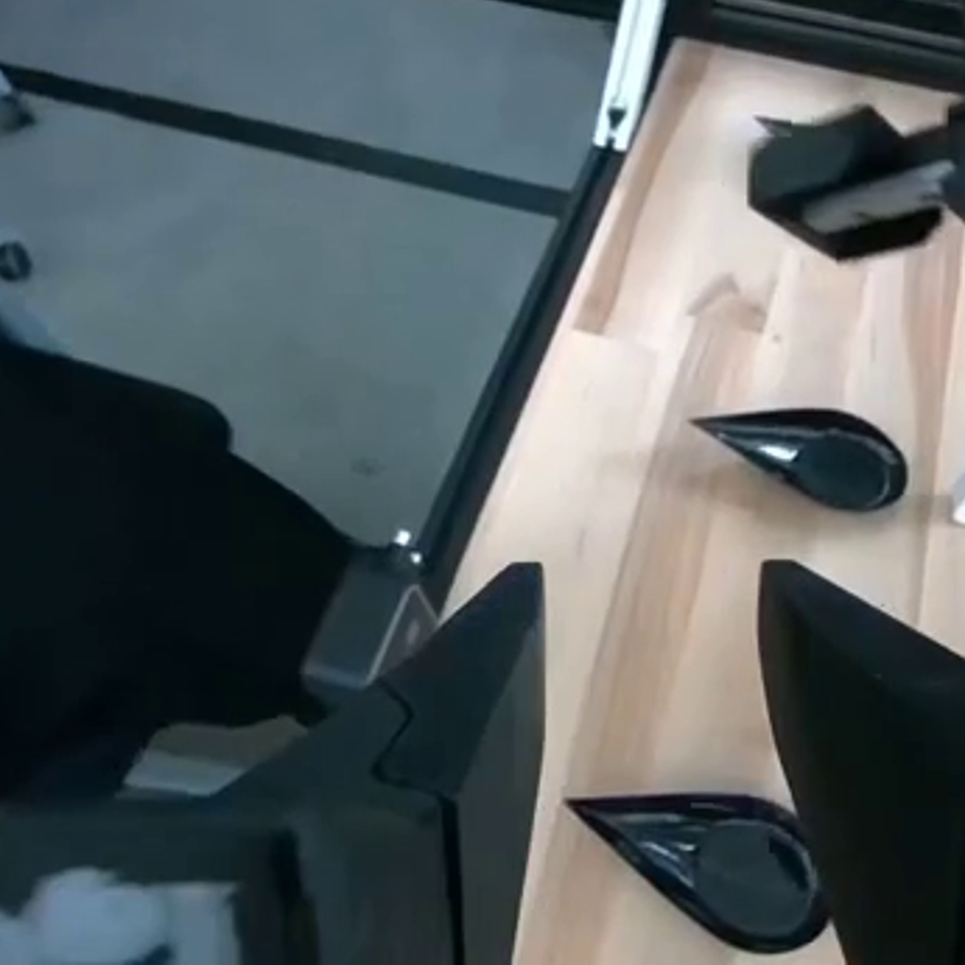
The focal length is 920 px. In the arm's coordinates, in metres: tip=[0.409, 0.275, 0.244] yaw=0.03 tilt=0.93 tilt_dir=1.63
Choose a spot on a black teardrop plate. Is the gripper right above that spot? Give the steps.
Black teardrop plate: at (711, 843)
Going straight down, the gripper lands at: (653, 882)
Gap right in the picture ≈ 0.020 m
Gap up in the picture ≈ 0.012 m
Picture right, in the arm's axes = (cos(yaw), sin(yaw)) = (cos(0.03), sin(0.03)) = (1.000, 0.030)
Picture up, in the arm's axes = (-sin(yaw), cos(yaw)) = (-0.030, 1.000)
Move = gap right × picture right + gap up × picture up = 0.020 × (1.000, 0.030) + 0.012 × (-0.030, 1.000) = (0.020, 0.013) m
Target = tip + move = (0.409, 0.275) + (0.020, 0.013) = (0.429, 0.288) m
Length of the move = √(0.020² + 0.013²) = 0.024 m
Lined up (within 0.02 m)? 0.024 ≥ 0.02, so no
